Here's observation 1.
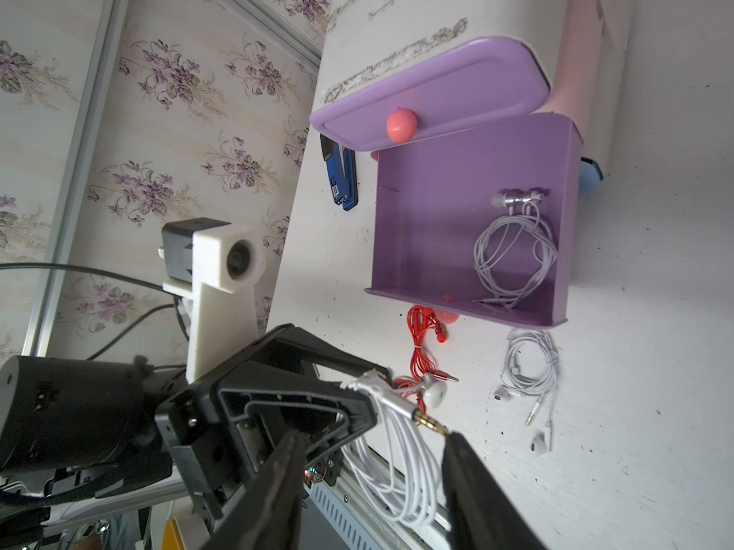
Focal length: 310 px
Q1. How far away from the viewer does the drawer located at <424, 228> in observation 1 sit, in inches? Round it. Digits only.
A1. 14

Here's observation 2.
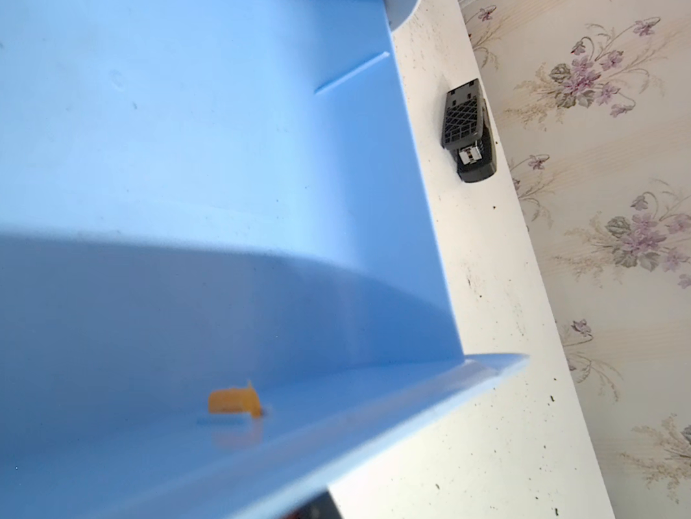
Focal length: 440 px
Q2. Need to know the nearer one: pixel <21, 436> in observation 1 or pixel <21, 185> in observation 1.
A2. pixel <21, 436> in observation 1

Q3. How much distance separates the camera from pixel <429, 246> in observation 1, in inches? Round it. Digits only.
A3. 14

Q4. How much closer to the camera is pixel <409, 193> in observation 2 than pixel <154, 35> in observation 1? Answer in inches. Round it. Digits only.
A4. 17

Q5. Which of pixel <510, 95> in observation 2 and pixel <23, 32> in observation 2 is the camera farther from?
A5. pixel <510, 95> in observation 2

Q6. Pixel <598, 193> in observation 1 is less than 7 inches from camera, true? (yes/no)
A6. No.

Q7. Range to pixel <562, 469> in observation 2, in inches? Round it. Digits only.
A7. 18

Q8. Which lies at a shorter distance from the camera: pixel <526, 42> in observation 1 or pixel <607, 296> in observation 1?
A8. pixel <526, 42> in observation 1

